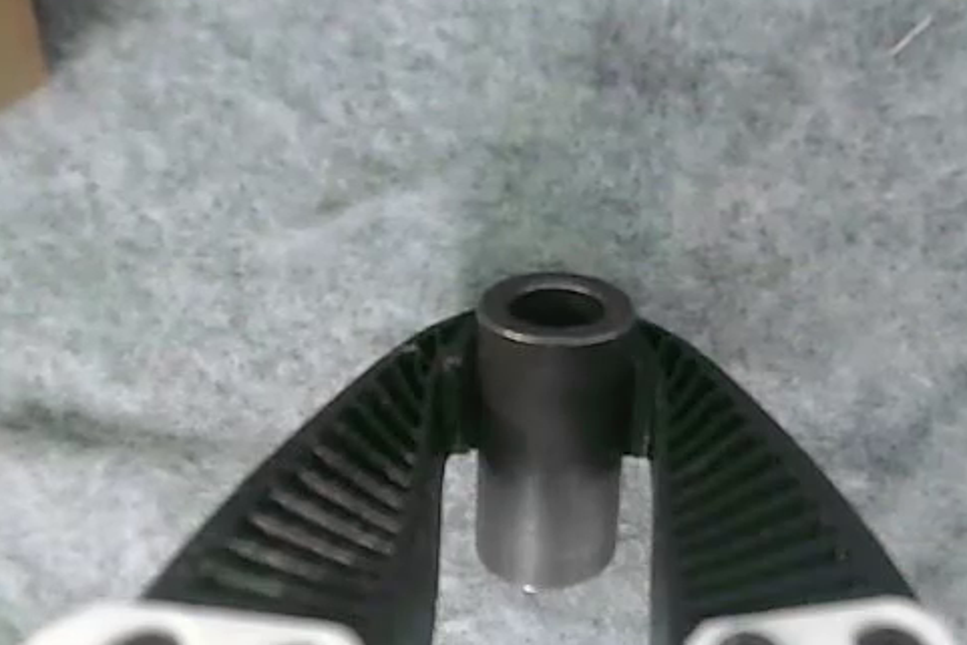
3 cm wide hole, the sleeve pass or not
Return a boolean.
True
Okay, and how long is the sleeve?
3.9 cm
